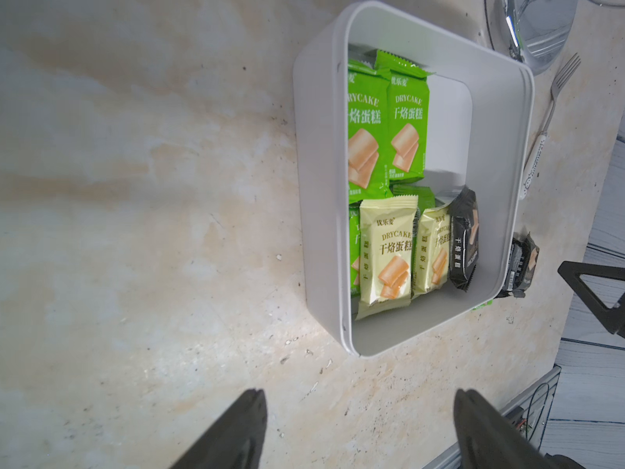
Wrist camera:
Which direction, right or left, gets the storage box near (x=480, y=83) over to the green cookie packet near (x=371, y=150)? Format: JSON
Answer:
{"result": "left"}
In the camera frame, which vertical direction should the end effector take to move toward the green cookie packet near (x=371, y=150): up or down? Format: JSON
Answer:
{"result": "up"}
